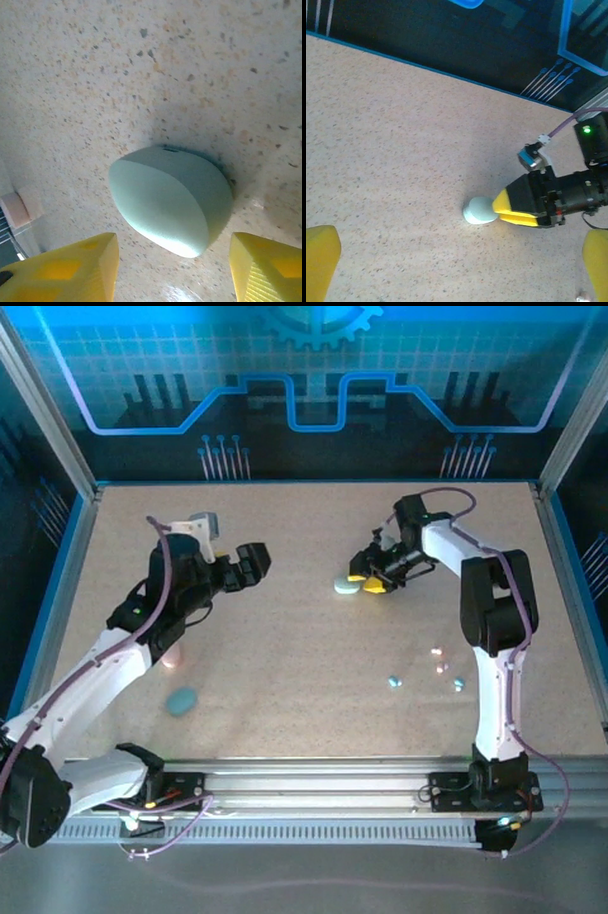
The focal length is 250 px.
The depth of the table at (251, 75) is 3.1 inches.
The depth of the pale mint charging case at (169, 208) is 3.6 inches.
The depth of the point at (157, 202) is 3.8 inches.
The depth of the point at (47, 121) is 8.6 inches.
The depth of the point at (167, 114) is 4.4 inches.
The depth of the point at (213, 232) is 3.4 inches.
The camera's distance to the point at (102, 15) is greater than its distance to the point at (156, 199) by 0.9 inches.
